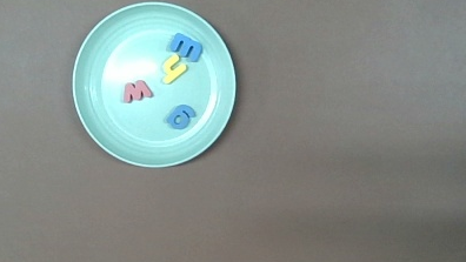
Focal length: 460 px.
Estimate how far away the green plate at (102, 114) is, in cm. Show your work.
Actual size ≈ 20.0 cm
Edges: (154, 2), (154, 167)
Apparent size = 167 - 2 = 165 px
Distance from the camera = focal length · actual size / apparent size = 460 · 20.0 / 165 = 55.8 cm
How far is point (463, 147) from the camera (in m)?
0.587
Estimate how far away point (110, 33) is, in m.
0.562
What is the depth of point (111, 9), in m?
0.568
